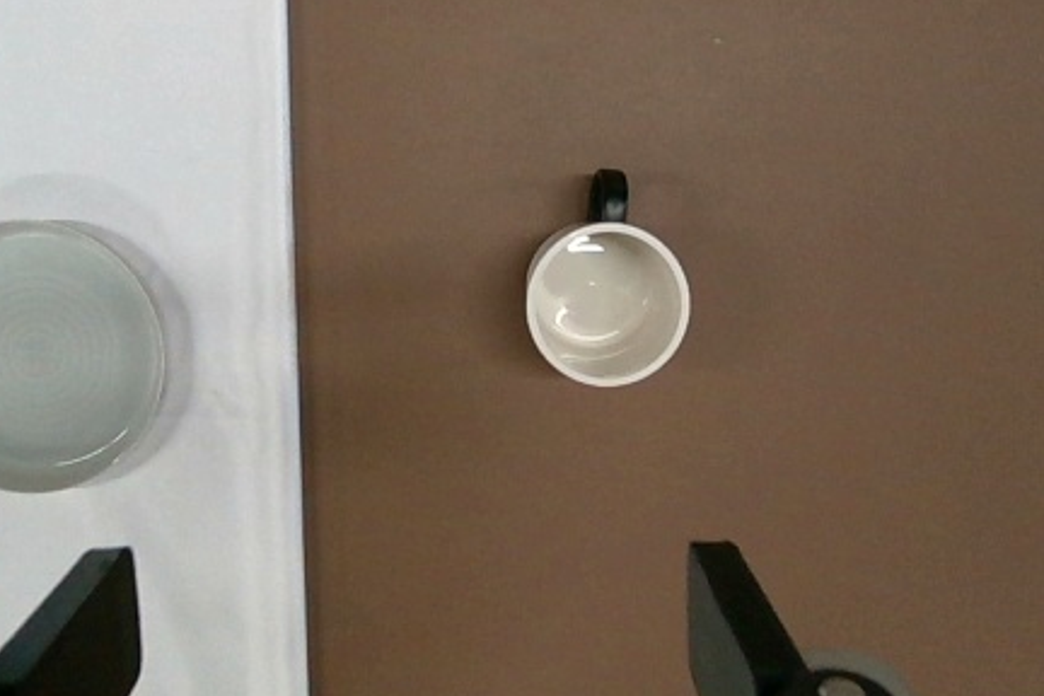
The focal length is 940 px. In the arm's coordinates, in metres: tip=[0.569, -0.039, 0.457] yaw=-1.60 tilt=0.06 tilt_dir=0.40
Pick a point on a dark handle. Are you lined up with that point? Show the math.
Dark handle: pixel (610, 192)
Where the gripper would land: (470, 268)
Offset right in the image ~ 0.090 m
Offset up in the image ~ 0.052 m
Image right, in the arm's axes = (cos(yaw), sin(yaw)) = (cos(-1.60), sin(-1.60)) = (-0.029, -1.000)
Image up, in the arm's axes = (-sin(yaw), cos(yaw)) = (1.000, -0.029)
Move = offset right * image right + offset up * image up = 0.090 * (-0.029, -1.000) + 0.052 * (1.000, -0.029) = (0.049, -0.092) m
New position = tip + move = (0.569, -0.039) + (0.049, -0.092) = (0.618, -0.131) m
Distance to move = sqrt(0.049**2 + (-0.092)**2) = 0.104 m
Lined up (within 0.02 m)? 0.104 >= 0.02, so no
